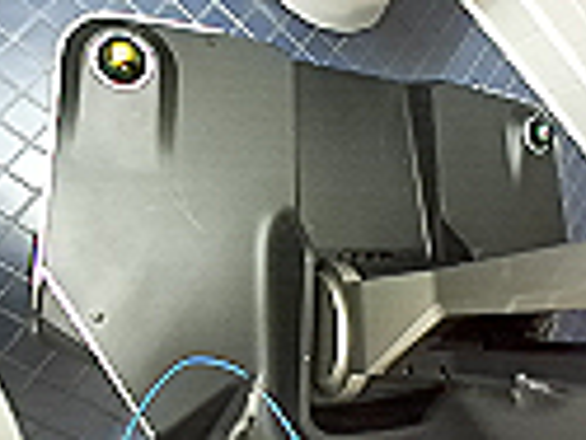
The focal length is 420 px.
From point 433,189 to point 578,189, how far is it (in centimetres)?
75.5

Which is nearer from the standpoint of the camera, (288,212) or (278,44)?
(288,212)

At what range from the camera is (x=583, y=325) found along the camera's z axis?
3.406 ft

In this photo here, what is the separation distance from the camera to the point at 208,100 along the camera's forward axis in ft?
1.413

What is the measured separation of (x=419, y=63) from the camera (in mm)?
874

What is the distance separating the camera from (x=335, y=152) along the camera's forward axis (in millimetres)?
511

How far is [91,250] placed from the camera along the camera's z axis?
1.201ft

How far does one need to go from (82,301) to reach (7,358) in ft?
1.151

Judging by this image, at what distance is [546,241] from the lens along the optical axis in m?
0.568

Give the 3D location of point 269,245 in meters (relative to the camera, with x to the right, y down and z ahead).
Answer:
(-0.023, 0.026, 0.417)

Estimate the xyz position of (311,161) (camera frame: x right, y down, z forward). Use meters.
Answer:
(0.023, -0.069, 0.496)

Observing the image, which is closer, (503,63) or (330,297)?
(330,297)

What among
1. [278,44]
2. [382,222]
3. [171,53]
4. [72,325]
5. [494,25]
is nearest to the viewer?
[72,325]

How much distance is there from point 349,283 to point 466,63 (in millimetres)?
776

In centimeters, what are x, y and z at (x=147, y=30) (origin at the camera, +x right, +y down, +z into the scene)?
(-14.0, -18.4, 42.0)

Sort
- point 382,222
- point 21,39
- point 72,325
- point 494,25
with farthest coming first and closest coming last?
point 494,25 > point 21,39 > point 382,222 > point 72,325

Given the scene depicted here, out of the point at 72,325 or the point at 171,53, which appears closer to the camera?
the point at 72,325

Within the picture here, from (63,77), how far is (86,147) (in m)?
0.065

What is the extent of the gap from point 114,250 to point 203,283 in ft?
0.268

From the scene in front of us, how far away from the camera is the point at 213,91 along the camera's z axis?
0.434 meters

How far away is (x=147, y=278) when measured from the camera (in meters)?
0.378

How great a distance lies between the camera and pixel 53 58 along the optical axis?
0.638 meters

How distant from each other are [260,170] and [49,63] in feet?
1.374
